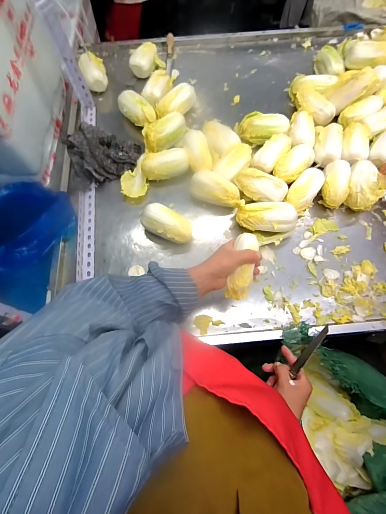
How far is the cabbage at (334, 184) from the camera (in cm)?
69.7
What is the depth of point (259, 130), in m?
0.734
